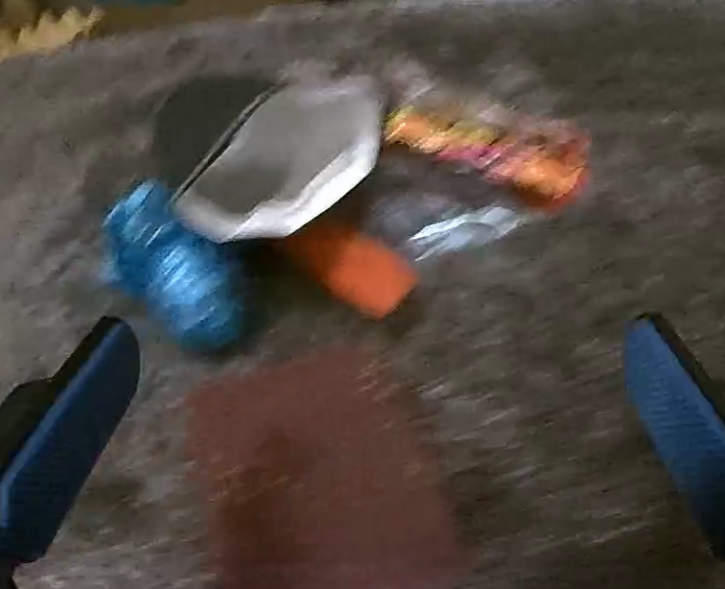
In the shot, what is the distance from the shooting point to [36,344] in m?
0.210

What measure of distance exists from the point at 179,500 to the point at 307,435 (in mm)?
44

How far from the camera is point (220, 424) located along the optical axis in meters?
0.169

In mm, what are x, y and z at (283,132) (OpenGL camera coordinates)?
(-25, 50, -178)

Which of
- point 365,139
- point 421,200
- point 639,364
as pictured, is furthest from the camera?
point 421,200

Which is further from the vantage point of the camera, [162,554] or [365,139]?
[365,139]

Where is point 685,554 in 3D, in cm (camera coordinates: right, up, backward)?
(8.3, -7.5, -13.1)

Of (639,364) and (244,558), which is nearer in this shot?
(639,364)

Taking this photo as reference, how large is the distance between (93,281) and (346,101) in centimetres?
13.1

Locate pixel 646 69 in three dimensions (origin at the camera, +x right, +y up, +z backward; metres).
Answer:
(0.169, 0.125, -0.302)

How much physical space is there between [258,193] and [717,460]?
0.149 meters

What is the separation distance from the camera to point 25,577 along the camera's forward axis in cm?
14.4

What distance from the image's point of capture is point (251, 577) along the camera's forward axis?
0.476 ft

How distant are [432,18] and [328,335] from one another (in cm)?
25.8

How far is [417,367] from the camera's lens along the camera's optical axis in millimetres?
190

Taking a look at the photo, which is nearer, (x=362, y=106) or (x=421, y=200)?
(x=362, y=106)

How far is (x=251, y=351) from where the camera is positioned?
202 mm

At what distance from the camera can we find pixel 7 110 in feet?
1.130

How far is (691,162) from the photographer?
240mm

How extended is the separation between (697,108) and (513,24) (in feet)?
0.470

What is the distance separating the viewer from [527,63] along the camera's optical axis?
320 millimetres

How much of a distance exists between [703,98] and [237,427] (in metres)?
0.287

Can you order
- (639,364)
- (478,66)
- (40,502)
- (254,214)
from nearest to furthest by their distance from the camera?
(40,502)
(639,364)
(254,214)
(478,66)
